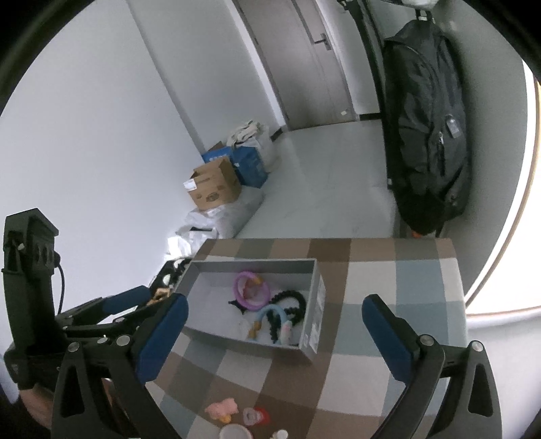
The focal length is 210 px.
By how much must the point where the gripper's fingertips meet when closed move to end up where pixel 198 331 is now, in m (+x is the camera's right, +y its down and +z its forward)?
(-0.082, 0.066, 0.063)

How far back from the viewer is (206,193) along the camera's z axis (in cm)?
112.6

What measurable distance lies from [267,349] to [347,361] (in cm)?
8.4

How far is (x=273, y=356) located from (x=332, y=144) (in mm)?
1792

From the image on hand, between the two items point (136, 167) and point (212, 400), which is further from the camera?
point (136, 167)

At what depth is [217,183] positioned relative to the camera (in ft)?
3.577

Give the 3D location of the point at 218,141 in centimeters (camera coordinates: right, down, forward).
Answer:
(-43.9, -71.2, 144.7)

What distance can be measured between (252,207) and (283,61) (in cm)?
183.9

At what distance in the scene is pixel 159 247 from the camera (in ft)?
3.405

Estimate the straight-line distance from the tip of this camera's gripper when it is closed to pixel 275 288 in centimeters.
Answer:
14.4

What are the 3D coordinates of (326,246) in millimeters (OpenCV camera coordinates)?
(74, 17, 303)

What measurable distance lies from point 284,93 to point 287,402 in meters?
2.598

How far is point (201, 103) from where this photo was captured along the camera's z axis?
1.236m

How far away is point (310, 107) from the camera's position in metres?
2.057

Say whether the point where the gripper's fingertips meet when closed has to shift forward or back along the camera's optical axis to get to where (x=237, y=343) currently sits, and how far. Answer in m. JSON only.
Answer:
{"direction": "forward", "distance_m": 0.052}

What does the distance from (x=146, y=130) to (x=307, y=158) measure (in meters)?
1.197

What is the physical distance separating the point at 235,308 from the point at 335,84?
236.5 centimetres

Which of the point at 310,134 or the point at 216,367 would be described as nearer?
the point at 216,367

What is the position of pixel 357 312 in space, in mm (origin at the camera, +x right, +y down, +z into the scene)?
(91, 88, 212)

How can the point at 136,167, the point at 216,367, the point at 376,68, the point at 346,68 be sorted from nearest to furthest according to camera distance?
the point at 216,367 → the point at 376,68 → the point at 136,167 → the point at 346,68

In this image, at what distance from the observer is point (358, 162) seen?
4.218ft

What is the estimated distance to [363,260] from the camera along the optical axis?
0.259 m

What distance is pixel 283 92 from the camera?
6.620 feet

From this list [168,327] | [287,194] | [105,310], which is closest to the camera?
[168,327]

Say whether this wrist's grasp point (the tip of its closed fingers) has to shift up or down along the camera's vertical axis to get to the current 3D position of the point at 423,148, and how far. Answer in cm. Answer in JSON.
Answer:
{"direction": "up", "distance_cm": 18.7}

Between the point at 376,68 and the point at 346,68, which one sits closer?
the point at 376,68

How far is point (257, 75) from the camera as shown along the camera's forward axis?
6.047 feet
